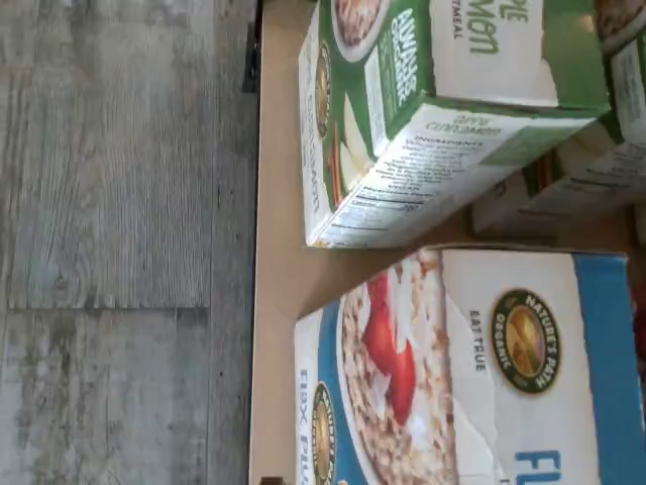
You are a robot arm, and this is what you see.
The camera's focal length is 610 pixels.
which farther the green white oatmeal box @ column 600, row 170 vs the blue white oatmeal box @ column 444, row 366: green white oatmeal box
